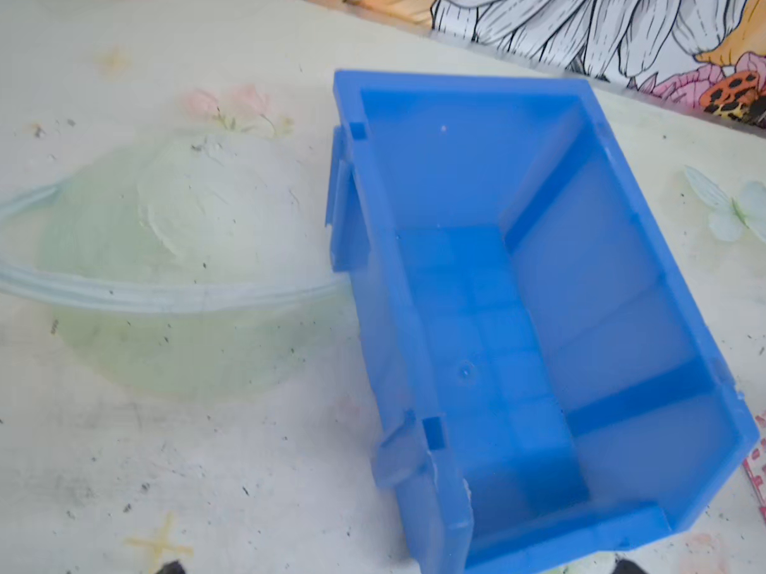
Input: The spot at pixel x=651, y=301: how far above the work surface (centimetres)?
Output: 10.2 cm.
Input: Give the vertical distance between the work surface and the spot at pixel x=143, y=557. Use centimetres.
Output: 0.0 cm.
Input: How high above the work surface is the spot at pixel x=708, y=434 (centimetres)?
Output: 10.0 cm.
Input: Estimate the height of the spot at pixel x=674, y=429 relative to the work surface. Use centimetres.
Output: 8.5 cm.
